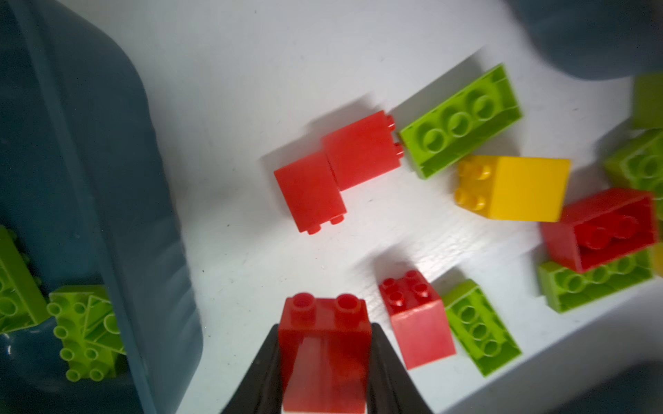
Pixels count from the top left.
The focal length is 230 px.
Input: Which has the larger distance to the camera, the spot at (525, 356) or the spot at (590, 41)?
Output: spot at (525, 356)
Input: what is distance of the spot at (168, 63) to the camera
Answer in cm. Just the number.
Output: 13.7
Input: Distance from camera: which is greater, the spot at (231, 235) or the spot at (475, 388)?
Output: spot at (475, 388)
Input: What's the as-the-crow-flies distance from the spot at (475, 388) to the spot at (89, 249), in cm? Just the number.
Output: 30.1
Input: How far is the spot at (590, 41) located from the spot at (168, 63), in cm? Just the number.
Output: 21.7
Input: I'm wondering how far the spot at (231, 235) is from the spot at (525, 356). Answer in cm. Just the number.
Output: 23.8
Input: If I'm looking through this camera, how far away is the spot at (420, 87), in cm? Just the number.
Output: 14.0
